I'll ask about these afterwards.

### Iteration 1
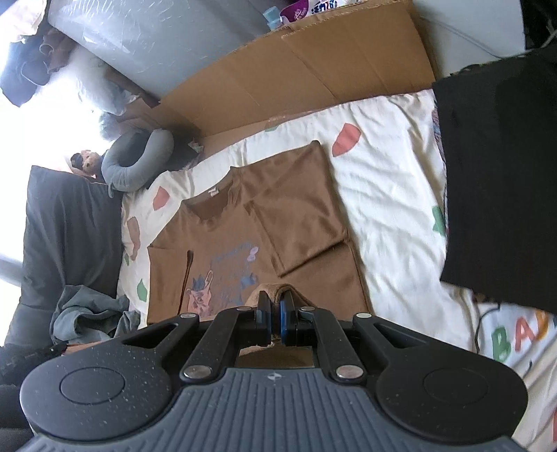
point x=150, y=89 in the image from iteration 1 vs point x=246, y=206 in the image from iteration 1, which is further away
point x=150, y=89 in the image from iteration 1
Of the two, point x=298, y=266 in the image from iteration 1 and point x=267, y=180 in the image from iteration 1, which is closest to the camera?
point x=298, y=266 in the image from iteration 1

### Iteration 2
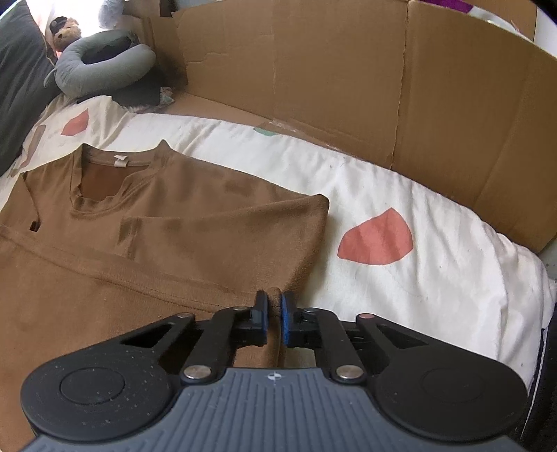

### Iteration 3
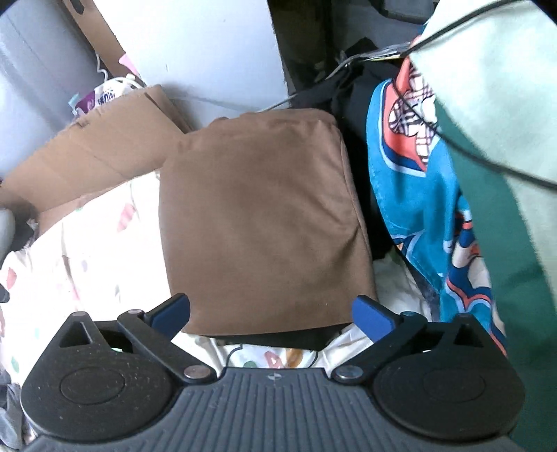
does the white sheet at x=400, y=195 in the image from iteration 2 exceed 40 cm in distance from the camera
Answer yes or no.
no
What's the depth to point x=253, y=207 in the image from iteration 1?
52.0 cm
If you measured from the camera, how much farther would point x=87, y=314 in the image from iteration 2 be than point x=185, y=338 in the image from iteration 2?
8.4 cm
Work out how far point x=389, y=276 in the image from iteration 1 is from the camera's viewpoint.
32.7 cm
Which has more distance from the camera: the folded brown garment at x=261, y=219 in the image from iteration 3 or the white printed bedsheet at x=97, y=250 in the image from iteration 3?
the white printed bedsheet
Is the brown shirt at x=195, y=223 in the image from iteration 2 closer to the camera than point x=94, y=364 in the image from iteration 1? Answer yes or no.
no
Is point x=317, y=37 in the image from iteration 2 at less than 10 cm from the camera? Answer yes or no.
no
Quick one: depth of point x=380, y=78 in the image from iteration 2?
23.2 cm
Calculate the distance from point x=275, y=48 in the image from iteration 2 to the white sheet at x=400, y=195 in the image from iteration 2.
27.2 cm
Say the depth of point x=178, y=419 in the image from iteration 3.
4.0 cm
